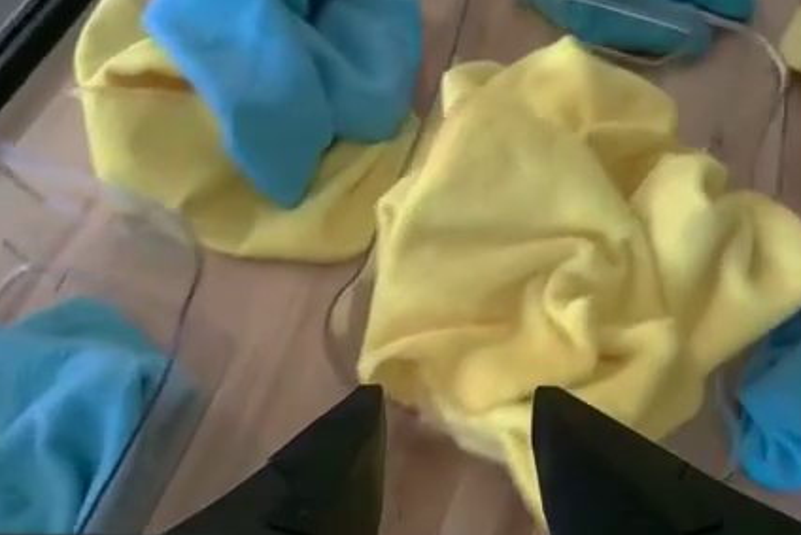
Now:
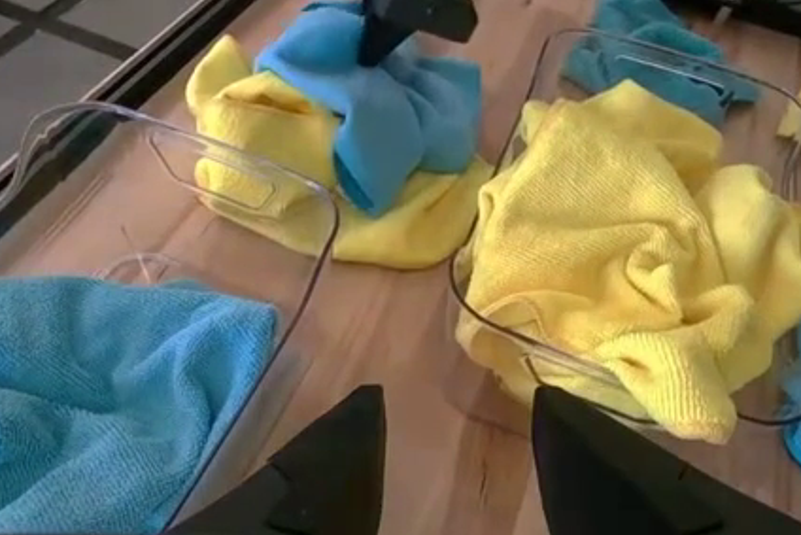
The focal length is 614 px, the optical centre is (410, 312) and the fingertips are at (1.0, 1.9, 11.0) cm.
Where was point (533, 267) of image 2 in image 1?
[435, 300]
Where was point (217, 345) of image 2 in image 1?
[81, 411]
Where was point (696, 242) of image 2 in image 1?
[628, 257]
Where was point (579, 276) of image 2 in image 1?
[490, 306]
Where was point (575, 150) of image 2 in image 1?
[485, 153]
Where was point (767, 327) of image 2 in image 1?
[699, 365]
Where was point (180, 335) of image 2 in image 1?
[44, 400]
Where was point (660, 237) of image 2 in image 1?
[585, 253]
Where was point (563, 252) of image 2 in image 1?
[471, 279]
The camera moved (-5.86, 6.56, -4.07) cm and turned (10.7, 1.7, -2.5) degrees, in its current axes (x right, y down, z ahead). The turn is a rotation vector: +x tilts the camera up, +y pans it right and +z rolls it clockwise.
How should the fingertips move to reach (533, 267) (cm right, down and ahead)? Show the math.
In image 1: (435, 300)
Lens distortion: small
Without the rotation = (435, 300) rotated by (-10.7, -1.7, 2.5) degrees = (415, 416)
Disparity in y = 416 - 267 = 149 px
Pixels from centre = 416 - 312 = 104 px
Depth = (focal length × move down - pixels from centre × move ahead) / disparity = (614 × 6.56 - 104 × (-4.07)) / 149 = (4027.84 - (-423.28)) / 149 = 4451.12 / 149 = 29.9 cm
Right of the camera = (x - centre x) × depth / focal length = (533 - 410) × 29.9 / 614 = 6.0 cm
Down from the camera = (y - centre y) × depth / focal length = (267 - 312) × 29.9 / 614 = -2.2 cm
From the fingertips = (right, down, depth) - fingertips = (6.0, -2.2, 29.9) - (1.0, 1.9, 11.0) = (5.0, -4.1, 18.9) cm
Between the fingers? no
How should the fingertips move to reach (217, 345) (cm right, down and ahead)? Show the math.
In image 1: (81, 411)
Lens distortion: small
Without the rotation = (81, 411) rotated by (-10.7, -1.7, 2.5) degrees = (34, 520)
Disparity in x = 34 - 217 = -183 px
Pixels from centre = 34 - 410 = -376 px
Depth = (focal length × move right - pixels from centre × move ahead) / disparity = (614 × (-5.86) - (-376) × (-4.07)) / (-183) = (-3598.04 - 1530.32) / (-183) = -5128.36 / (-183) = 28.0 cm
Right of the camera = (x - centre x) × depth / focal length = (217 - 410) × 28.0 / 614 = -8.8 cm
Down from the camera = (y - centre y) × depth / focal length = (345 - 312) × 28.0 / 614 = 1.5 cm
From the fingertips = (right, down, depth) - fingertips = (-8.8, 1.5, 28.0) - (1.0, 1.9, 11.0) = (-9.8, -0.4, 17.0) cm
Between the fingers? no
